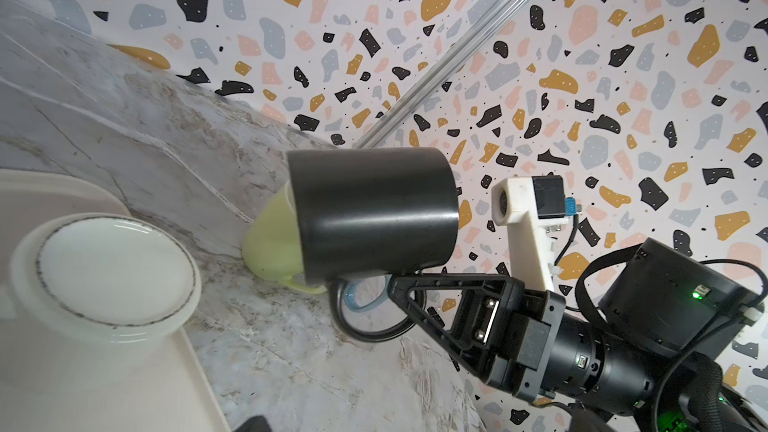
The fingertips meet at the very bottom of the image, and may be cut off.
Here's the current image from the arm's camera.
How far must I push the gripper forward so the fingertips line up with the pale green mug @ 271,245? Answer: 220mm
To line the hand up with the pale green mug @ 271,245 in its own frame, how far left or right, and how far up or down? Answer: Left: 156mm, then down: 40mm
